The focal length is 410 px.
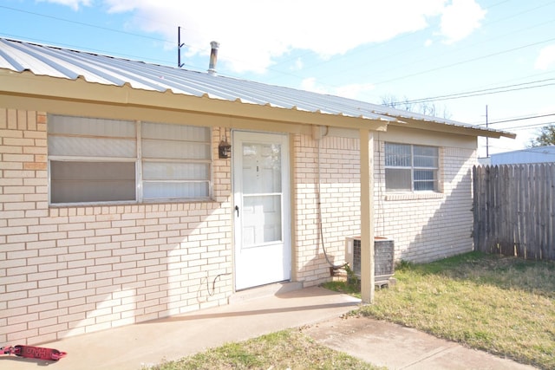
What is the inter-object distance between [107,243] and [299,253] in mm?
2853

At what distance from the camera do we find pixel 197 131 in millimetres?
5473

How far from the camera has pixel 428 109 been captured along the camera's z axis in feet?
120

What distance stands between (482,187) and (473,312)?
212 inches

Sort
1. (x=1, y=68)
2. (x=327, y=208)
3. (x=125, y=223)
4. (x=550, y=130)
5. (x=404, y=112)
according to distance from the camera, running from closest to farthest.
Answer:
(x=1, y=68)
(x=125, y=223)
(x=327, y=208)
(x=404, y=112)
(x=550, y=130)

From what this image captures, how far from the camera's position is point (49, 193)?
14.5 ft

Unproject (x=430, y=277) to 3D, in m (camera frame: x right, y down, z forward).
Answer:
(2.63, 1.60, 7.07)

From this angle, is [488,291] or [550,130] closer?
[488,291]

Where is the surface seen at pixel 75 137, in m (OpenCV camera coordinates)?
(-2.25, -0.53, 4.58)

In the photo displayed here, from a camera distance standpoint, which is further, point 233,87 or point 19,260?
point 233,87

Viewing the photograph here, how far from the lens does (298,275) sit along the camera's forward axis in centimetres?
635

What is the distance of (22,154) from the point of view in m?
4.16

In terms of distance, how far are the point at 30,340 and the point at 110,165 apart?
1.99 metres

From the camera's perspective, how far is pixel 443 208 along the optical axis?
359 inches

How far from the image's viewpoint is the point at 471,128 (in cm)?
923

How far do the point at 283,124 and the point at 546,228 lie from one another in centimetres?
633

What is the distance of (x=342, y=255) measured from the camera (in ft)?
22.9

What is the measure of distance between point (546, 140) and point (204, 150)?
4061cm

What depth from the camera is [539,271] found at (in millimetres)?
7492

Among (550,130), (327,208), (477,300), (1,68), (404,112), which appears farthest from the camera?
(550,130)

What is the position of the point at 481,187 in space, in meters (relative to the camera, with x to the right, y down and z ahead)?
(4.85, 0.06, 9.77)

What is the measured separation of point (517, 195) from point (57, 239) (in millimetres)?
9015

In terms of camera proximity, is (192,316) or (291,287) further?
(291,287)
